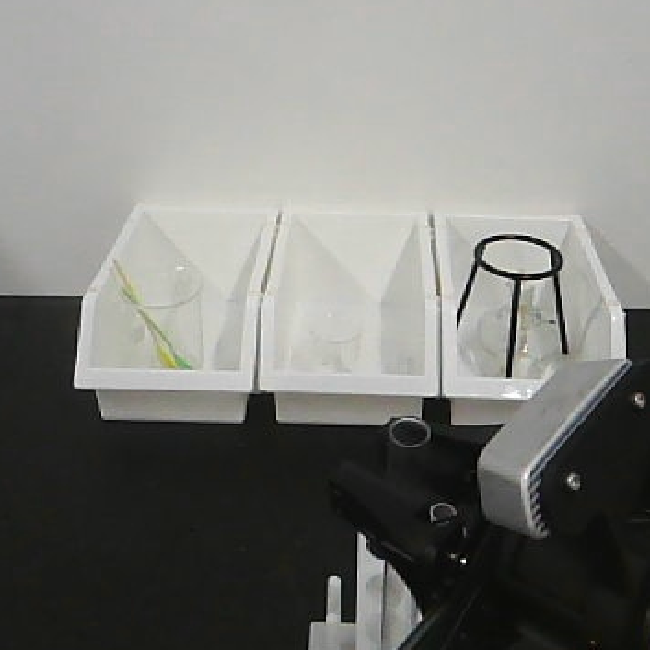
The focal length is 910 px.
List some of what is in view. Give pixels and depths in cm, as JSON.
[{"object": "clear glass flask", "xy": [536, 330], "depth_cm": 86.1}, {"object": "small clear glass beaker", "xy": [336, 336], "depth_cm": 92.7}, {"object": "black metal tripod stand", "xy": [540, 271], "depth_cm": 94.7}]
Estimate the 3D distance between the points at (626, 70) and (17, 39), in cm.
60.2
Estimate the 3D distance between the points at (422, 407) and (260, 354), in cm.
14.9
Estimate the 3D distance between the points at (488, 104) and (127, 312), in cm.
40.4
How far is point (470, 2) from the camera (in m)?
0.862
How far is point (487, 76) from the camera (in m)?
0.890
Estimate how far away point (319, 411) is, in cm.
80.5
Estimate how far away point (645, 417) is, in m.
0.309
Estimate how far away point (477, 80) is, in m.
0.892
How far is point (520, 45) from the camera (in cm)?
87.7
